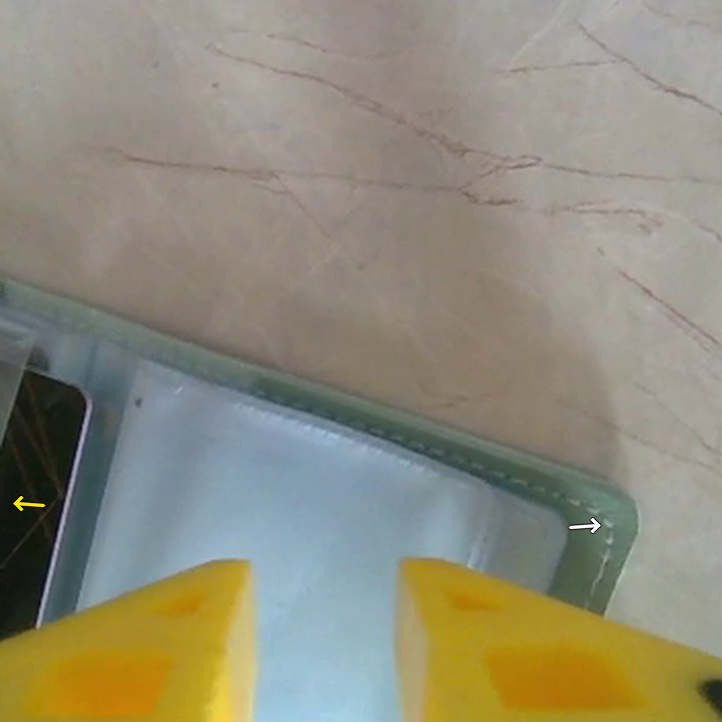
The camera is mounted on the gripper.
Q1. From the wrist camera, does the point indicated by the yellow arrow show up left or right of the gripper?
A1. Left

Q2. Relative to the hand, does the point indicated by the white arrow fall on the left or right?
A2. Right

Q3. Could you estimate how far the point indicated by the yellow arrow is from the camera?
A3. 12.3 cm

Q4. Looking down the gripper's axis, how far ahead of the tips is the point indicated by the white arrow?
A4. 2.2 cm

